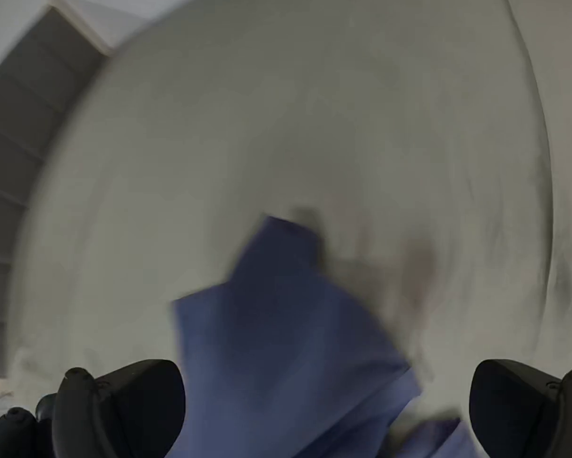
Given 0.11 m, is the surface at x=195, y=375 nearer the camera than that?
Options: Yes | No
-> No
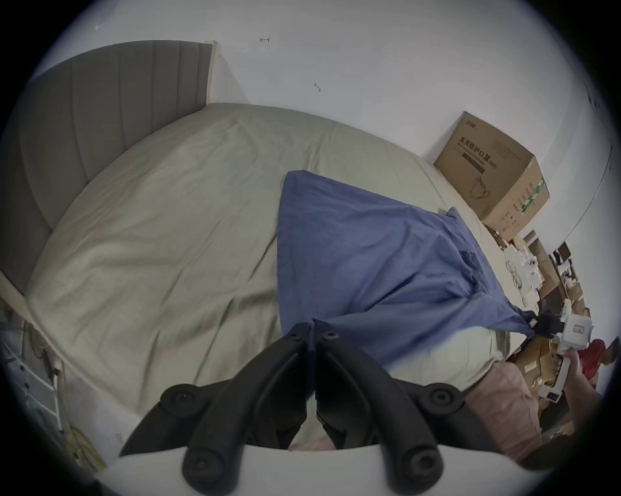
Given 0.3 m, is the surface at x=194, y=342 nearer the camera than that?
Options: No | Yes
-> Yes
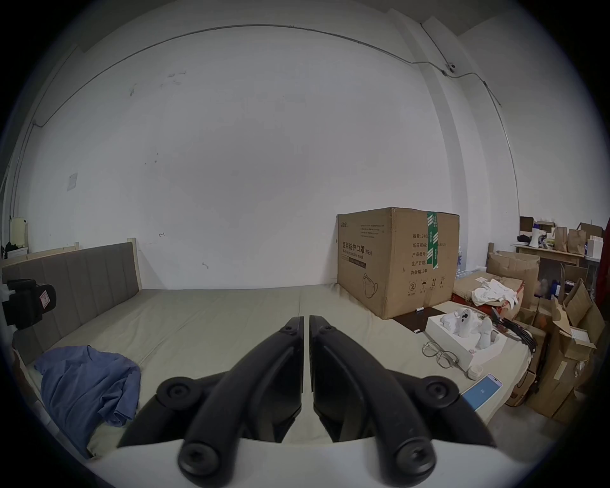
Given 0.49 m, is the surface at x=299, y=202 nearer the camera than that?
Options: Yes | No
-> No
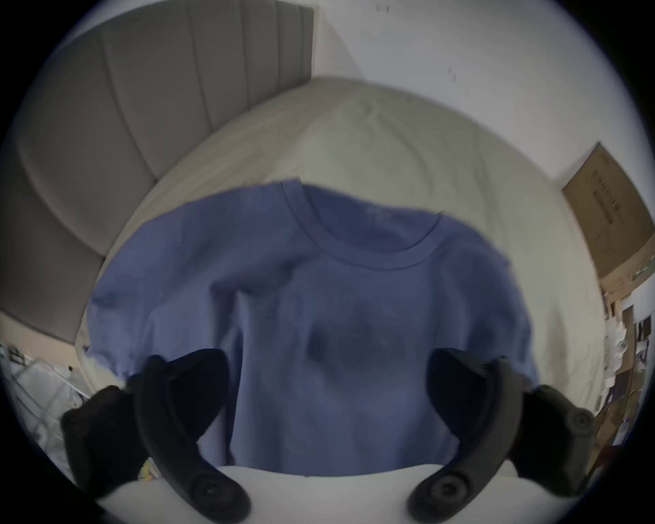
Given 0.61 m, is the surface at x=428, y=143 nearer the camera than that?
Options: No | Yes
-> Yes
